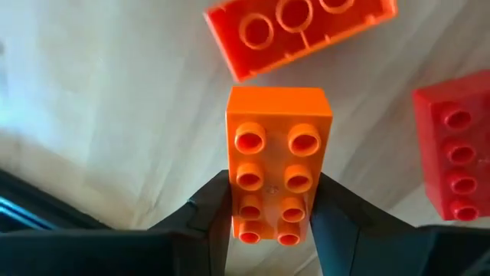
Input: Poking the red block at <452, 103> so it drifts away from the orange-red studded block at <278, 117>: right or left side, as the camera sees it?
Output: left
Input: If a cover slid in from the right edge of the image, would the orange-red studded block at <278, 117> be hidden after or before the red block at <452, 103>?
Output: after
